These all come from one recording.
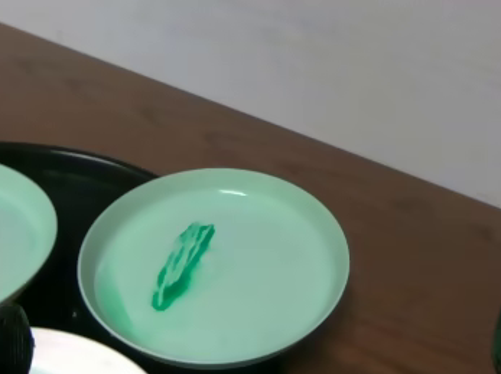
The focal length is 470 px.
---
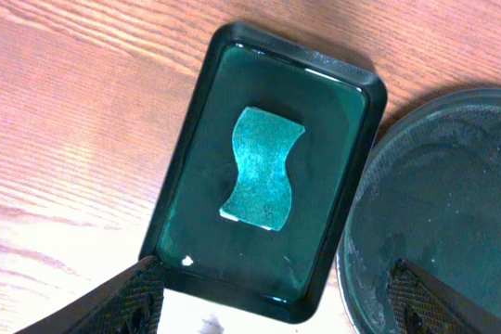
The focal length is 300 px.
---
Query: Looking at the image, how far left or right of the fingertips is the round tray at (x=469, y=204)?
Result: right: 23.1 cm
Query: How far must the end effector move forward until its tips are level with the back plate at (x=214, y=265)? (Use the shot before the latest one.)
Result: 20.5 cm
